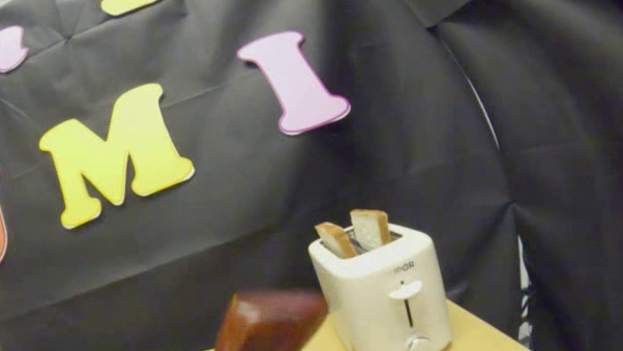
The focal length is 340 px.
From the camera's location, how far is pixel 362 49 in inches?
30.52

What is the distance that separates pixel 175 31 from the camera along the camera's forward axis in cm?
73.6

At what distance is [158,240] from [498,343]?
66.2cm

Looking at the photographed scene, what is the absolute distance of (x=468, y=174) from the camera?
760 mm

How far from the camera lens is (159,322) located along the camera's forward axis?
0.607 m

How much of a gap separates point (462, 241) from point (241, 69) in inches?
27.00

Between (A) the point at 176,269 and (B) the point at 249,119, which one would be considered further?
(B) the point at 249,119

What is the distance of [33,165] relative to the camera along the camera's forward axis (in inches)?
24.10

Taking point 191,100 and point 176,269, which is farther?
point 191,100

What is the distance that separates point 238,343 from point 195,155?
2.159 ft

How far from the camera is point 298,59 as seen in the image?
743 mm

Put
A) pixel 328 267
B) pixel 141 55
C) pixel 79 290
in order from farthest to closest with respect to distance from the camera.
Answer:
1. pixel 141 55
2. pixel 79 290
3. pixel 328 267

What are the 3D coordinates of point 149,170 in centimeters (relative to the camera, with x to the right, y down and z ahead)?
(-34.9, -2.6, 66.7)

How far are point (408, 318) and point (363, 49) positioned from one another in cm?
69.9

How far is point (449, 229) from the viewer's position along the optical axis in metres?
0.747

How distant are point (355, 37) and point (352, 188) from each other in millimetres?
440

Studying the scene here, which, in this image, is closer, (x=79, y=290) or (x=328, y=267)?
(x=328, y=267)

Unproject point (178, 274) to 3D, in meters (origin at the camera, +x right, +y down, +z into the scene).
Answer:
(-0.282, 0.236, 0.631)

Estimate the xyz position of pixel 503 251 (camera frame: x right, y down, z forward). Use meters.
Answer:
(0.529, 0.180, 0.765)

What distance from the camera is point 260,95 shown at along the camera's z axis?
0.720 metres

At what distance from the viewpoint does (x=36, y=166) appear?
0.614m

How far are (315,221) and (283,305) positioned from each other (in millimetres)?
622

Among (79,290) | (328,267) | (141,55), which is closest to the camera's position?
(328,267)
